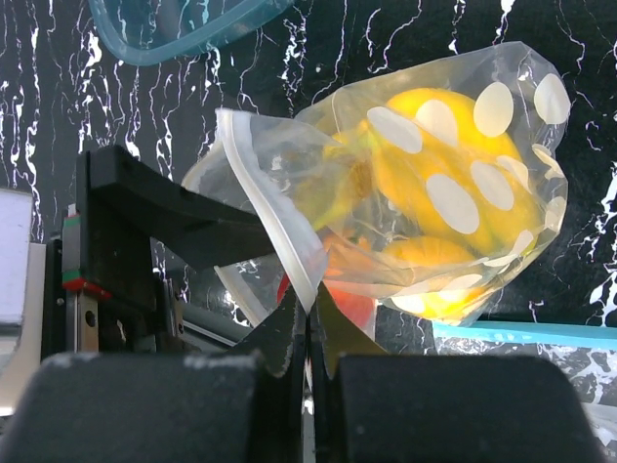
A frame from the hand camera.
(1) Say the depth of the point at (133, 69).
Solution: 0.471 metres
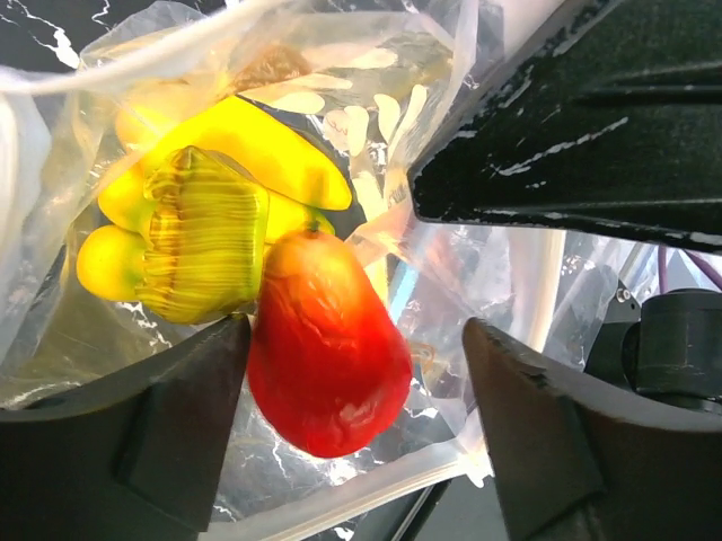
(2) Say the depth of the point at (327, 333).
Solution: 0.122 metres
